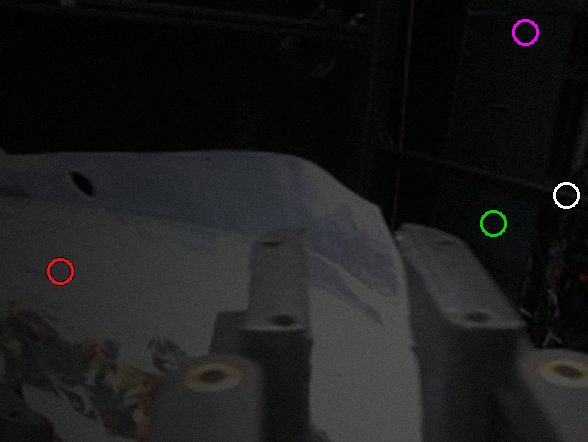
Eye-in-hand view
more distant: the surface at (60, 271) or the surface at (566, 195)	The surface at (566, 195)
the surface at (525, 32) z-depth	1.58 m
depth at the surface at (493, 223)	1.70 m
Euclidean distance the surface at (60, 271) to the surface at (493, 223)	1.65 m
